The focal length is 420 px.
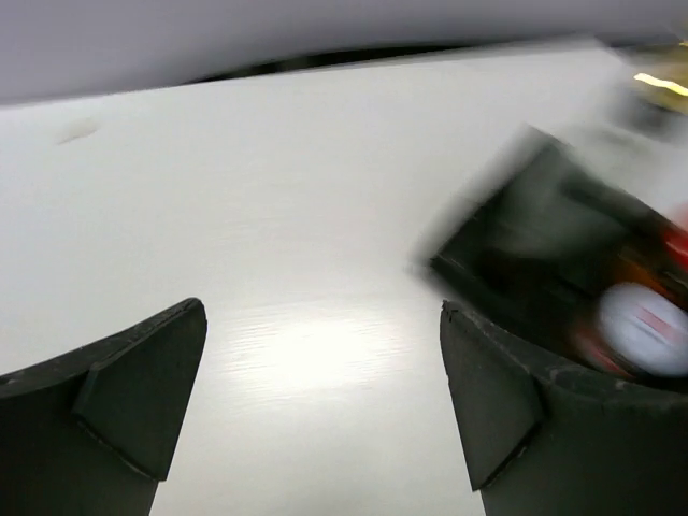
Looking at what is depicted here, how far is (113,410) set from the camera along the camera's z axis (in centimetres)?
9.0

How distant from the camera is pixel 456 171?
49.6cm

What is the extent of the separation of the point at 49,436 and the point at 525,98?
1.979 feet

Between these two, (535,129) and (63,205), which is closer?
(63,205)

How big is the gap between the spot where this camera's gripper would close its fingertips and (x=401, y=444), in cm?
28.8

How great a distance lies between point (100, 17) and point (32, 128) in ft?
0.506

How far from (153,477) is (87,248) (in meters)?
0.408

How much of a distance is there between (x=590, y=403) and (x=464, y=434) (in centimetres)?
6.6

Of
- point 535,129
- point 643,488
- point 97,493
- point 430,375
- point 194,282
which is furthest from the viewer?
point 535,129

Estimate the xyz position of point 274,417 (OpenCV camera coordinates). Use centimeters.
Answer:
(-5.7, 14.5, 39.2)

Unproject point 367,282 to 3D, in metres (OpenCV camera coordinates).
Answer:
(0.033, 0.021, 0.443)

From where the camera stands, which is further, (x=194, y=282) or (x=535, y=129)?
(x=535, y=129)

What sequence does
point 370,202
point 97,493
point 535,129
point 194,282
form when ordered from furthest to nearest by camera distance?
point 535,129, point 370,202, point 194,282, point 97,493

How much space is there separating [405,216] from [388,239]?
0.114 ft

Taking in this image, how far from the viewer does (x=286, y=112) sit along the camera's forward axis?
519mm

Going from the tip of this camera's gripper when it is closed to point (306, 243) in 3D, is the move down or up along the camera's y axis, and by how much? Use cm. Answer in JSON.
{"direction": "up", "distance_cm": 3.7}

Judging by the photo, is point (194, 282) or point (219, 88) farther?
point (219, 88)

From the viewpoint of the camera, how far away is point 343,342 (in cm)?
41.9

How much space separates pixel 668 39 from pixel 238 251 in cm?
66.5

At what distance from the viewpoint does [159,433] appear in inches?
4.43

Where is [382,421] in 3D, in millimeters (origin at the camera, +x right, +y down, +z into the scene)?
(43, 149, 393)

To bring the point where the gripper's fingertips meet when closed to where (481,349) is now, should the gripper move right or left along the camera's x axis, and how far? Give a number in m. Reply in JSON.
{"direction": "right", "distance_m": 0.042}

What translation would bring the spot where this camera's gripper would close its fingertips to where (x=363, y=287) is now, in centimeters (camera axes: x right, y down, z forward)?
(3.4, 1.0, 29.1)

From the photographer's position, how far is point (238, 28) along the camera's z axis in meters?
0.518

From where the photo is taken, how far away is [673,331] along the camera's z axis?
1.090 feet

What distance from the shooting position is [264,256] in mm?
450

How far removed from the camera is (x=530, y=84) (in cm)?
55.0
